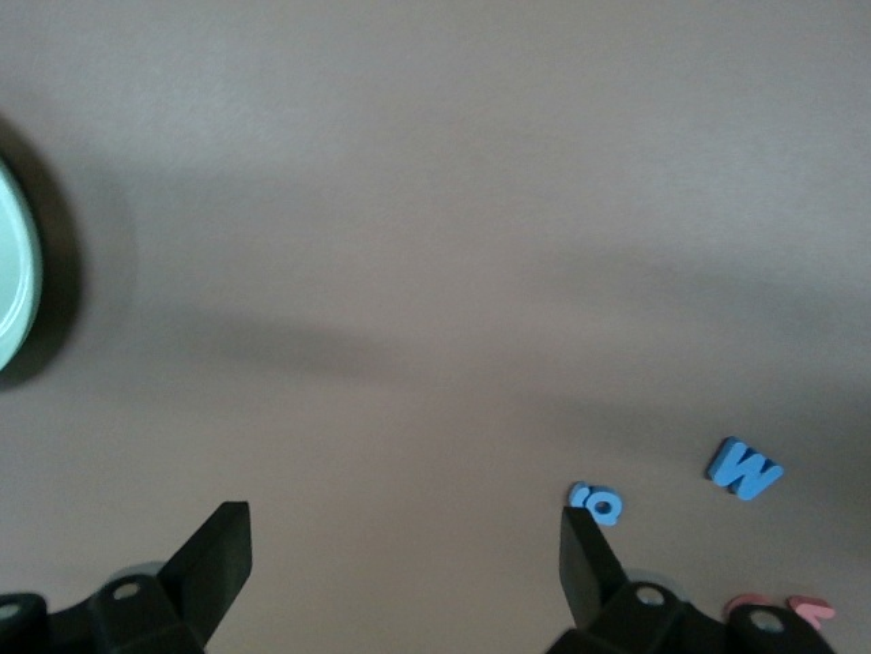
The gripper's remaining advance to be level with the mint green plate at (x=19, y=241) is 13.9 centimeters.
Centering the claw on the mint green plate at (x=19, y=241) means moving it 22.6 centimeters to the left and 10.1 centimeters up.
